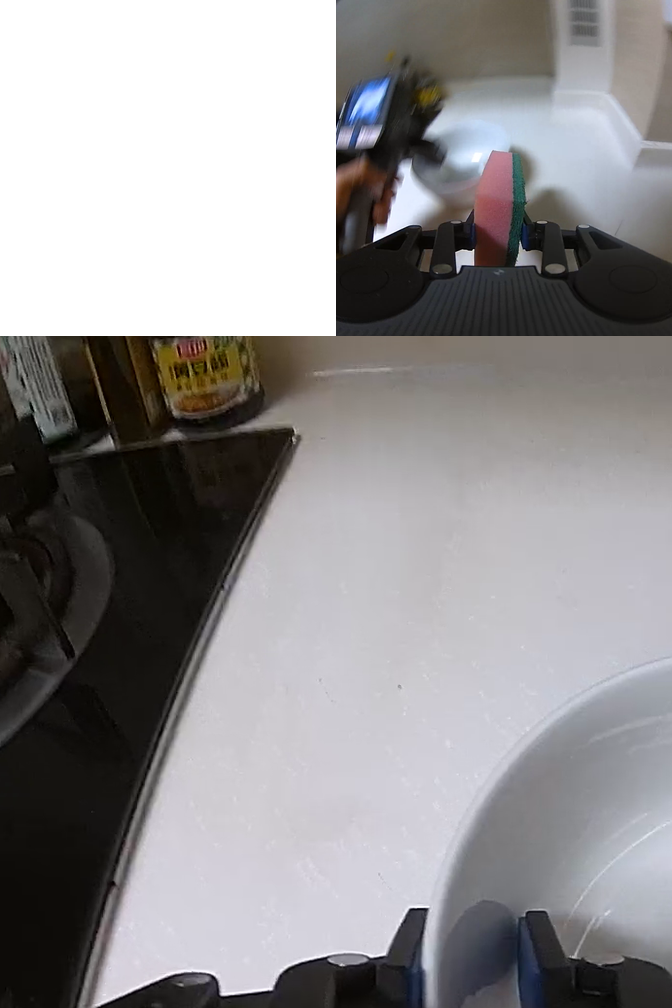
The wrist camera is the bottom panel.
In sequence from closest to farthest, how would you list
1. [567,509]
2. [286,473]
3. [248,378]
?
[567,509], [286,473], [248,378]

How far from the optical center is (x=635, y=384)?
416 millimetres

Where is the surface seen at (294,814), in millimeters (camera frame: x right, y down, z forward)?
(-14, 46, 233)

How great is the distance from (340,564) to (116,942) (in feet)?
0.608

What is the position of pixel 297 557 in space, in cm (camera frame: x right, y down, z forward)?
(-1.9, -5.2, 33.1)

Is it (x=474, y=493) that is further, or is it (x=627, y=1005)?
(x=474, y=493)

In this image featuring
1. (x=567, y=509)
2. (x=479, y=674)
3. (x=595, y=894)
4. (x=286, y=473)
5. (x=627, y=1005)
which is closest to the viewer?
(x=627, y=1005)

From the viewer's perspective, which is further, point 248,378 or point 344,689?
point 248,378

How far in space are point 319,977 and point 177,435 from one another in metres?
0.421

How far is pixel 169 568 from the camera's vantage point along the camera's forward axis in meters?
0.336

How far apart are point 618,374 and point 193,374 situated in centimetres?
27.0

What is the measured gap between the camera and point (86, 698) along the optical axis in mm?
284

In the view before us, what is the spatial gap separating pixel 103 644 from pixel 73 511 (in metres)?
0.132

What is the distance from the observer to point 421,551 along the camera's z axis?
0.320m

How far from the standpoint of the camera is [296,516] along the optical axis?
0.355 metres

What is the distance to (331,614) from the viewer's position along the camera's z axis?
298mm

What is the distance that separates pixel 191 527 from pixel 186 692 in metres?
0.113

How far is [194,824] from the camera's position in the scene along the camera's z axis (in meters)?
0.237

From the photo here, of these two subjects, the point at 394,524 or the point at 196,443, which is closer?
the point at 394,524

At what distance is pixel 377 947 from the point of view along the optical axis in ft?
0.640

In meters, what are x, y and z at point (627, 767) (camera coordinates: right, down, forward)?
(0.069, 0.022, 0.162)

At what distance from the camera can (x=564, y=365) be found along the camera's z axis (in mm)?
437

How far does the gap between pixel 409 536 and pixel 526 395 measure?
0.161 meters
